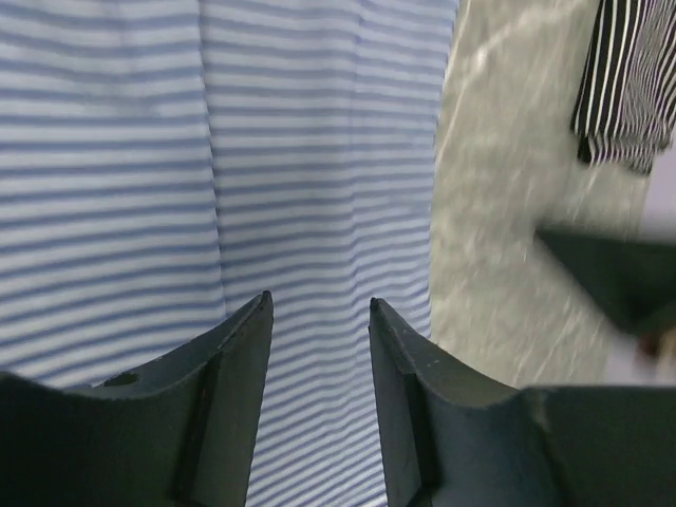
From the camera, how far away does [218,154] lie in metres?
0.20

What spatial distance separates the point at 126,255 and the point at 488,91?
27.1 cm

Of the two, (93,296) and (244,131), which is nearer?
(93,296)

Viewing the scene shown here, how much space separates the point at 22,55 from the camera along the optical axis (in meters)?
0.15

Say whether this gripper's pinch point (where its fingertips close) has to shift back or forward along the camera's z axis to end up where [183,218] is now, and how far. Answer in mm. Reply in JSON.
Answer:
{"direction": "forward", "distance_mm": 52}

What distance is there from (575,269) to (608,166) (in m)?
0.30

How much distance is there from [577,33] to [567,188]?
5.43 inches

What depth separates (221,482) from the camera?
0.289ft

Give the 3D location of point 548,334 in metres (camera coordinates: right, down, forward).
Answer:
(0.233, 0.086, 0.450)

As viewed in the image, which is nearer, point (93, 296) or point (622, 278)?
point (93, 296)

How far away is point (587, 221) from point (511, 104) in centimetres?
19.7

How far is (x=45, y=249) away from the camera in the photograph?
17.2 centimetres

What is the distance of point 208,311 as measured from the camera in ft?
0.72

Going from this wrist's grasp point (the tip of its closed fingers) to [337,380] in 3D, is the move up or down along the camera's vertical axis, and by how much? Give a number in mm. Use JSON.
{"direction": "down", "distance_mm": 68}

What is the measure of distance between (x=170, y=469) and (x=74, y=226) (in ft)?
0.49

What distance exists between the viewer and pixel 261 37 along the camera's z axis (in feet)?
0.67

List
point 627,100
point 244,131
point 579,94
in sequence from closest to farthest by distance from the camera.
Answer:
point 244,131, point 579,94, point 627,100

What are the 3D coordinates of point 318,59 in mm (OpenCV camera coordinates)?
(-10, -107, 224)

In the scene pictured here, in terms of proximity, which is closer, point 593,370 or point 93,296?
point 93,296

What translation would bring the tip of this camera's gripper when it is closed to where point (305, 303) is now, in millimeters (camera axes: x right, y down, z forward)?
(-13, 11, 105)

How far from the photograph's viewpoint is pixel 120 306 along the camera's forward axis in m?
0.19

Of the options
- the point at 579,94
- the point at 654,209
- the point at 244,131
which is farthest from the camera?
the point at 654,209

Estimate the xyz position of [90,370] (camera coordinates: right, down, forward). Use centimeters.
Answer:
(-11.6, 5.4, 19.2)

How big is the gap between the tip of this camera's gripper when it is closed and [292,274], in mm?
97

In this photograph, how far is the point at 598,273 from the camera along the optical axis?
0.718 ft

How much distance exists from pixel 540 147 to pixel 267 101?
263mm

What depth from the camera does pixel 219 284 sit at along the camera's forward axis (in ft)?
0.72
